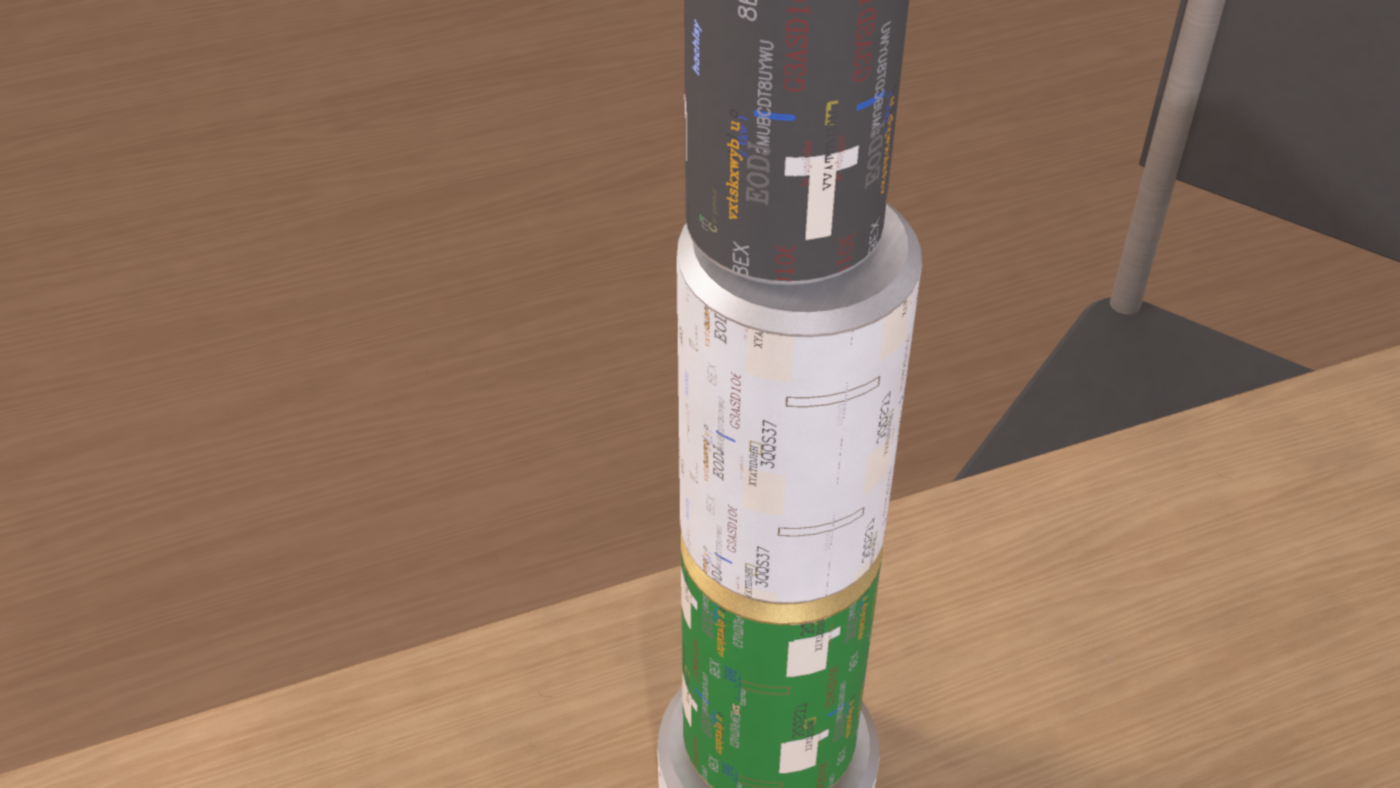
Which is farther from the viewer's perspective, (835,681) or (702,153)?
(835,681)

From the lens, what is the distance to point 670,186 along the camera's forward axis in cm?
228.2

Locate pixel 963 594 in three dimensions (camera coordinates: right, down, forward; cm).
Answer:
(11.7, 8.9, 67.2)

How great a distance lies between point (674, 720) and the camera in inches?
23.08

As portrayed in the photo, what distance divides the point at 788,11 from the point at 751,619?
0.210 m

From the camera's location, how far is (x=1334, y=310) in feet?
6.859

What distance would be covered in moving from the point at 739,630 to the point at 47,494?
62.70 inches

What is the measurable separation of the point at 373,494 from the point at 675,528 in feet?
1.223

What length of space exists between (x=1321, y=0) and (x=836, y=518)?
87.2cm

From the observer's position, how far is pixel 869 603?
0.494 meters

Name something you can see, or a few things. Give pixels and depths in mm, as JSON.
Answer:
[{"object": "can", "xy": [792, 418], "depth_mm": 411}]

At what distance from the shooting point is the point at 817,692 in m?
0.506

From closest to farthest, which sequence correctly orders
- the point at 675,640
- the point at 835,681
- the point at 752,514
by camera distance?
the point at 752,514 → the point at 835,681 → the point at 675,640

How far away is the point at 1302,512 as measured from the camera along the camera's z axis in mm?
706

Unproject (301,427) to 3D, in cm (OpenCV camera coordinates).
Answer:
(-50.7, 4.3, 193.3)

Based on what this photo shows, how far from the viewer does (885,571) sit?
0.681 m

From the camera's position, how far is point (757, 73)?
34.7cm

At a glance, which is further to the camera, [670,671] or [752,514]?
[670,671]
